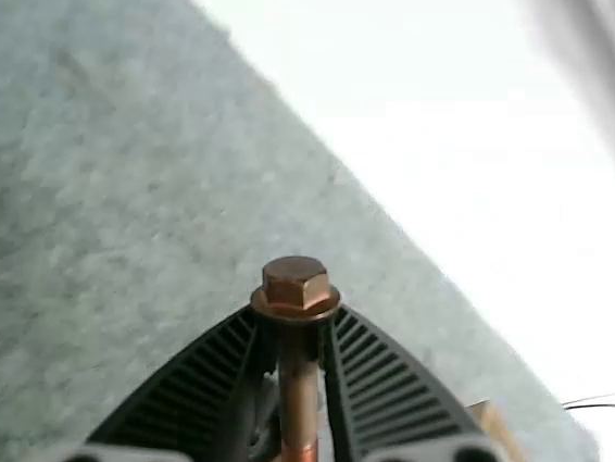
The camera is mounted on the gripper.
farther from camera (the copper bolt @ (296,289) vs the spot at pixel (335,109)): The spot at pixel (335,109)
Euclidean the spot at pixel (289,356)–the spot at pixel (435,89): 15 inches
the spot at pixel (107,320) compared to the spot at pixel (435,89), nearer: The spot at pixel (107,320)
the spot at pixel (111,365) range from camera: 8 inches
depth order the spot at pixel (310,82) vs the spot at pixel (306,338) - farther: The spot at pixel (310,82)
the spot at pixel (289,356) depth (from camera): 5 inches
